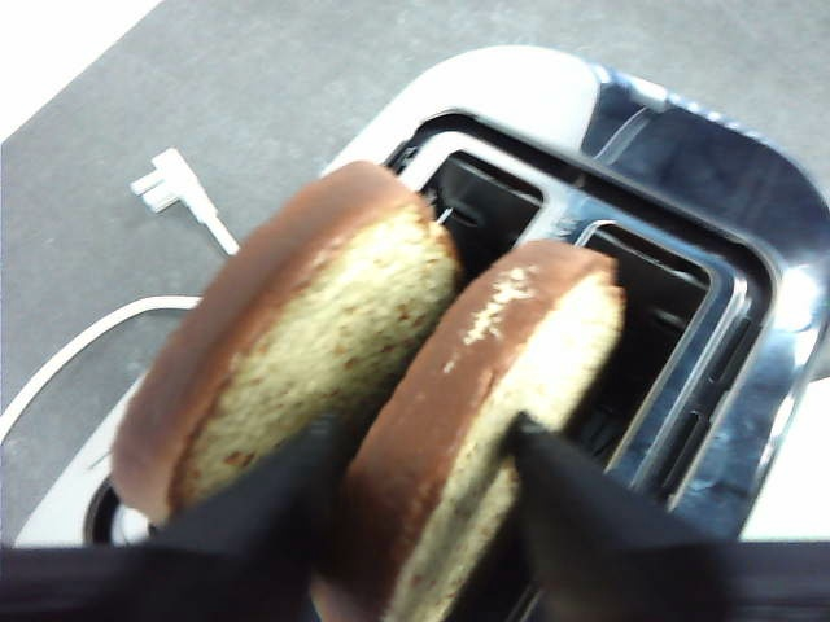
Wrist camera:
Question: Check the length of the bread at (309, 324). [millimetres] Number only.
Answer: 97

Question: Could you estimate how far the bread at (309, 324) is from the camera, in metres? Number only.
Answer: 0.138

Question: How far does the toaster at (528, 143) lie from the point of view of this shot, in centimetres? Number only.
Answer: 18.9

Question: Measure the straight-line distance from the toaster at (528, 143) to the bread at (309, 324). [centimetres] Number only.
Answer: 9.7

